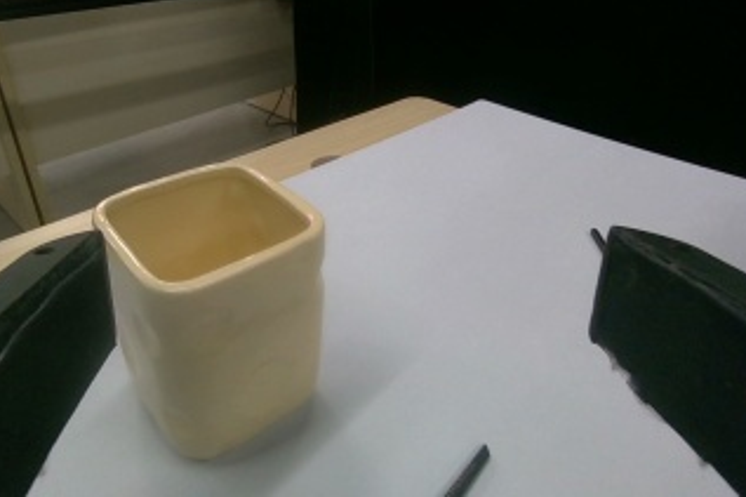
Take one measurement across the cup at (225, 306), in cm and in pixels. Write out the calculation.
Real span ≈ 13.3 cm
Edge pixels: (198, 168), (252, 438)
Span in the image = √((252 − 198)² + (438 − 168)²) = 275 px
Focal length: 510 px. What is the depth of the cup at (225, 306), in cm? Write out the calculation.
Depth = focal length × real span ÷ span in the image = 510 × 13.3 ÷ 275 = 24.7 cm
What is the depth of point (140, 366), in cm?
23.0
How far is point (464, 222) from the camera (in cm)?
41.6
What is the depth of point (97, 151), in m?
1.659
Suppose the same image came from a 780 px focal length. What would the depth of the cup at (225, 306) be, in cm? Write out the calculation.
Depth = focal length × real span ÷ span in the image = 780 × 13.3 ÷ 275 = 37.7 cm
